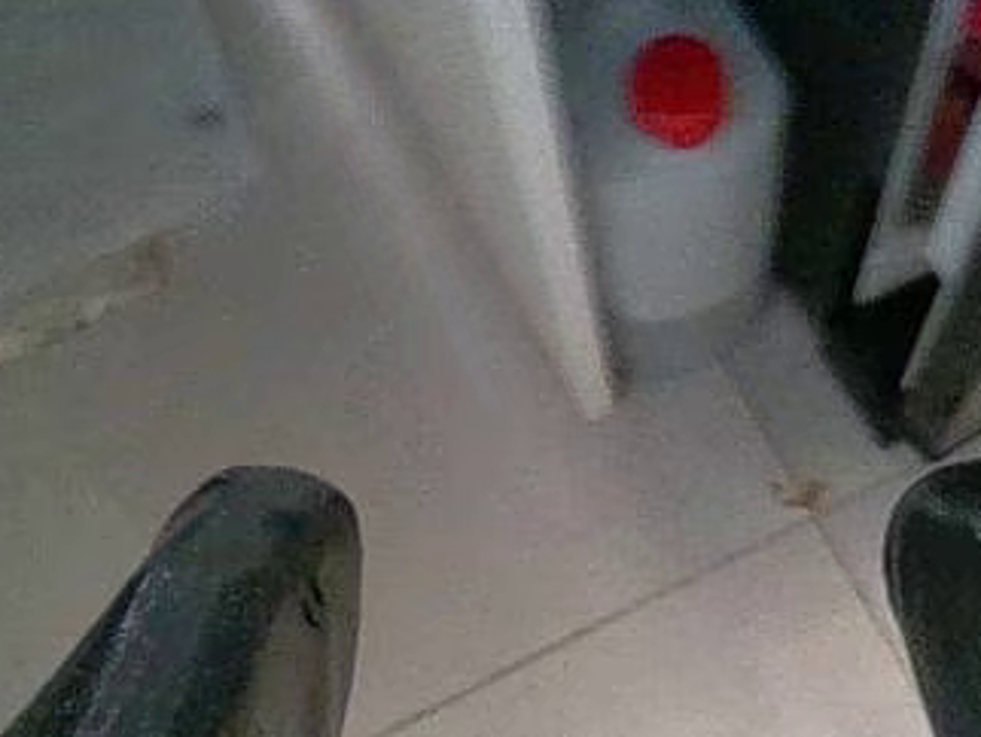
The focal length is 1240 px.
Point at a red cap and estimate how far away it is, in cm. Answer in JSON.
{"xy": [677, 83], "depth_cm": 48.3}
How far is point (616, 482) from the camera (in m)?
0.70
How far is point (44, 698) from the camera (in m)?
0.07
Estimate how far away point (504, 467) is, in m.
0.71
